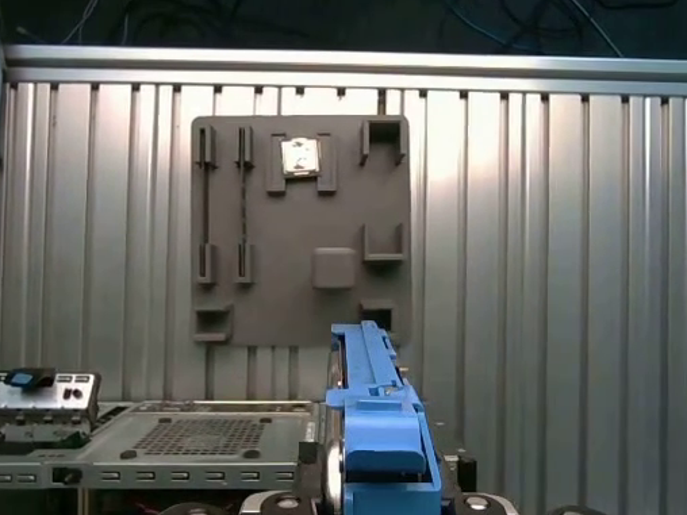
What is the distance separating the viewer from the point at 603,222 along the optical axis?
0.523m

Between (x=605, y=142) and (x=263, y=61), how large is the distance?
0.343m

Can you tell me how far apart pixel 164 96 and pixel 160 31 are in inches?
38.69

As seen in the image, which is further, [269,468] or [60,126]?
[60,126]

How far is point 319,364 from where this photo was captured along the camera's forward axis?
50.8 cm

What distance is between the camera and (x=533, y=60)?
525 mm

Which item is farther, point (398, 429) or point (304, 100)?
point (304, 100)

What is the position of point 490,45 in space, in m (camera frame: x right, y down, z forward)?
(0.376, -0.545, 1.381)

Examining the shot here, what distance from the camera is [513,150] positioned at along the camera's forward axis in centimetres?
52.4

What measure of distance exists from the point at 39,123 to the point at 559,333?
21.30 inches

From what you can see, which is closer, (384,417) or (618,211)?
(384,417)

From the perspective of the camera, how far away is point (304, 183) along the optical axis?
1.661 feet

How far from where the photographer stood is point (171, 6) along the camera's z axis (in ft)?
4.441

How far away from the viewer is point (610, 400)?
0.516m

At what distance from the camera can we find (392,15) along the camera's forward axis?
1370 mm

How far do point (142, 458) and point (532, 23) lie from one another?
141.7cm

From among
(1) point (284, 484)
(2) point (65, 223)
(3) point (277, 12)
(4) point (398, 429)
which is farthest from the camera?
(3) point (277, 12)

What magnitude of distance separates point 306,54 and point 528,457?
0.442 m

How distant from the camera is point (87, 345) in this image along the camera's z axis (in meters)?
0.503

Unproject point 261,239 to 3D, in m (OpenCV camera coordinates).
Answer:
(-0.077, -0.016, 0.503)

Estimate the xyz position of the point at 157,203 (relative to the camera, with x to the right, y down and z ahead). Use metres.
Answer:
(-0.179, -0.052, 0.510)

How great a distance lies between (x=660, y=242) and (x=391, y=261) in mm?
268

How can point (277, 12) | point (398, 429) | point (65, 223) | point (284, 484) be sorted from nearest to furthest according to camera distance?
1. point (398, 429)
2. point (284, 484)
3. point (65, 223)
4. point (277, 12)
